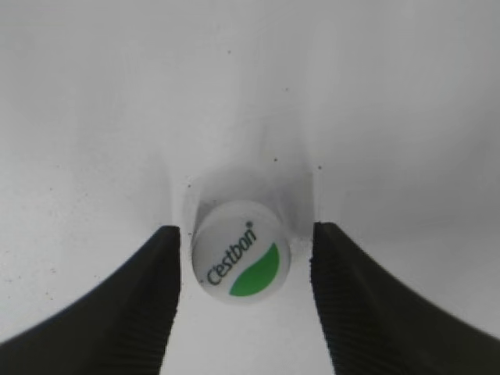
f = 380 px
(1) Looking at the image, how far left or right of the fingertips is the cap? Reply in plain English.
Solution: 2 mm to the left, approximately.
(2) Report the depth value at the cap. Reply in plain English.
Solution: The camera is 110 mm from the cap.
